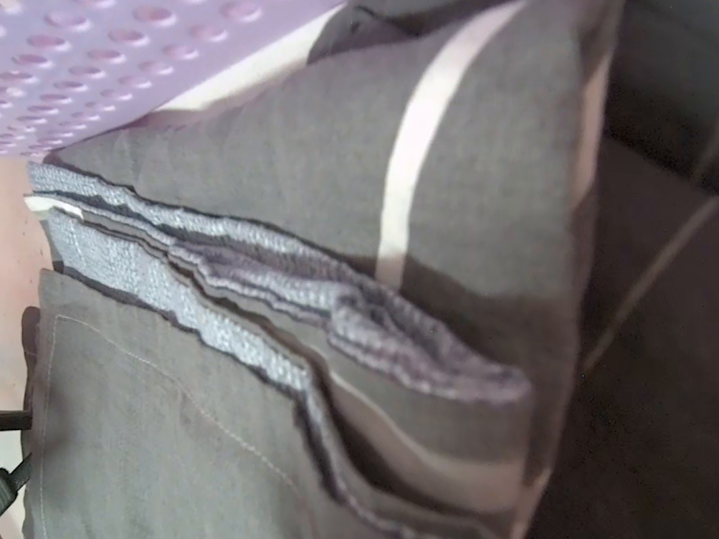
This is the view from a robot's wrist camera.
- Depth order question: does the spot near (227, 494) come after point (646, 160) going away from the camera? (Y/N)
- Y
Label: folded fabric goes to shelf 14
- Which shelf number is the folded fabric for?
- Shelf 14
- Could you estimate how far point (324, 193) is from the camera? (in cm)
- Approximately 9.3 centimetres.
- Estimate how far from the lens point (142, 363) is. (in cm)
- 16.6 centimetres, roughly.
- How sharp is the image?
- The image is somewhat soft and blurry, with little fine detail.
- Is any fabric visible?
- Yes, grey fabric.
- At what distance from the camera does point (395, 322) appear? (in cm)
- The depth is 7.7 centimetres.
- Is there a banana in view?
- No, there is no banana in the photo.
